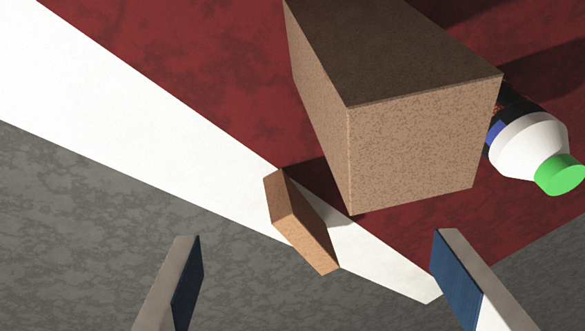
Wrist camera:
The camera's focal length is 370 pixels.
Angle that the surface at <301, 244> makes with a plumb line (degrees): 90°
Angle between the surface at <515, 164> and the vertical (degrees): 33°
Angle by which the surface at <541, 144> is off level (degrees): 57°
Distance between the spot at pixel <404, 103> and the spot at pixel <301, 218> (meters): 0.204 meters
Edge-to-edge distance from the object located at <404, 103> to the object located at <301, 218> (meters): 0.096 meters
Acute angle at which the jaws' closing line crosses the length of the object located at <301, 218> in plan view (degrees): 62°
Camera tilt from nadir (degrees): 41°
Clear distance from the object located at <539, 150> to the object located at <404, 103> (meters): 0.093 meters
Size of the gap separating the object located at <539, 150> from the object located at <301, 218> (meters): 0.166 meters
